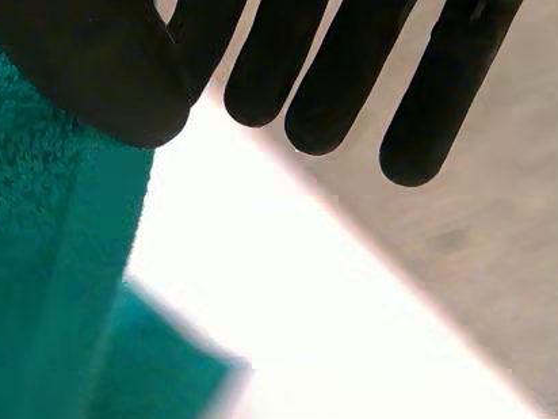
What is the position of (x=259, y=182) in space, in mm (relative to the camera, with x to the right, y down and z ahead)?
(-21, -29, 570)

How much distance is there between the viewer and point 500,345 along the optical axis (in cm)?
60.8

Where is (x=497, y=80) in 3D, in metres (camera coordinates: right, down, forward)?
(0.237, -0.140, 0.583)

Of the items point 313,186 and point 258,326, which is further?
point 313,186

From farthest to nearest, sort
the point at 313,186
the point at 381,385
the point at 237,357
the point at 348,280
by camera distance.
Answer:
the point at 313,186
the point at 348,280
the point at 381,385
the point at 237,357

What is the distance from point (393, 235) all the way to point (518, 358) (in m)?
0.185

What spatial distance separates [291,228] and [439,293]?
21.4 centimetres

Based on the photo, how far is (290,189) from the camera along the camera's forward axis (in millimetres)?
616

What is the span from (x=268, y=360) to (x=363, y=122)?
0.385 metres

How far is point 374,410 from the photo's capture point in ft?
1.260

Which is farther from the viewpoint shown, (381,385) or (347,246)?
(347,246)

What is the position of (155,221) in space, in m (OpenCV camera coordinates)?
(-0.091, 0.009, 0.388)

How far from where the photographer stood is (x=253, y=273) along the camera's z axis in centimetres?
42.3

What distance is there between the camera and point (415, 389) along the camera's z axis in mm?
442

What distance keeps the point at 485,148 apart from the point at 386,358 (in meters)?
0.275

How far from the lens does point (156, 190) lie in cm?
42.2

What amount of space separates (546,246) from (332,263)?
0.233m

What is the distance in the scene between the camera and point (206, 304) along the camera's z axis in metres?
0.355

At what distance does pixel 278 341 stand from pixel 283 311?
3.7 centimetres

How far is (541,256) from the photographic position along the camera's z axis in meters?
0.580

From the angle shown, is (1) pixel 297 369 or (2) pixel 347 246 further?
(2) pixel 347 246

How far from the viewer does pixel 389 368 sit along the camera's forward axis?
1.454ft

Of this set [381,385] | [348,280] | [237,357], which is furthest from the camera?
[348,280]
